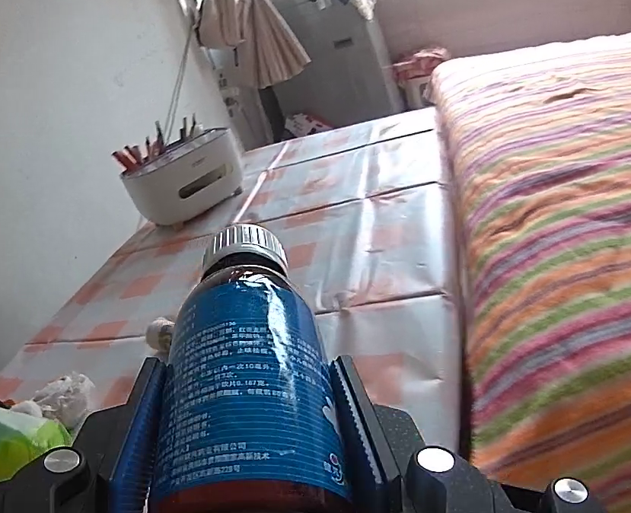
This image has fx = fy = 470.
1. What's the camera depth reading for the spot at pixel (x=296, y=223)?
Roughly 64.0 cm from the viewpoint.
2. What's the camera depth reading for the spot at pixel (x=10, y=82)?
Roughly 79.0 cm from the viewpoint.
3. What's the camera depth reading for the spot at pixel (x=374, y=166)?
Roughly 73.8 cm from the viewpoint.
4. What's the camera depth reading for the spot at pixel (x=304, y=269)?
Roughly 52.4 cm from the viewpoint.
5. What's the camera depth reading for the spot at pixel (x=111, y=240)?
Roughly 104.5 cm from the viewpoint.
